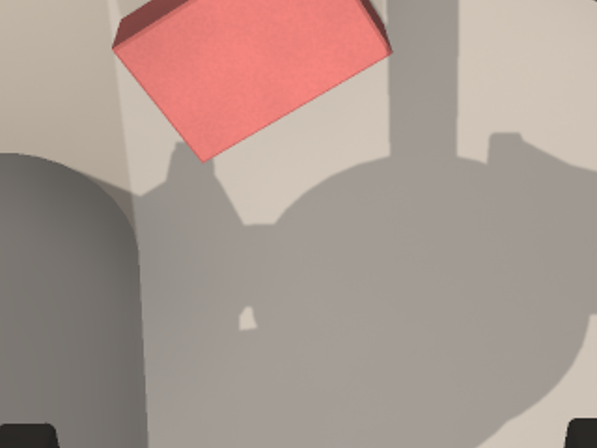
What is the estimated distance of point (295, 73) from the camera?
195 millimetres

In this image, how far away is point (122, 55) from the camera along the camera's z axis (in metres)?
0.191

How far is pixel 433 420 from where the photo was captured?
0.910 feet

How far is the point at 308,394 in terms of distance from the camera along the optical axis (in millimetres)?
270

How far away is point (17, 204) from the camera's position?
200mm

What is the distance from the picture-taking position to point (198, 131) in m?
0.202

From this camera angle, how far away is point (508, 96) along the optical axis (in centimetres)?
22.0

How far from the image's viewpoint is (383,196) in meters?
0.234
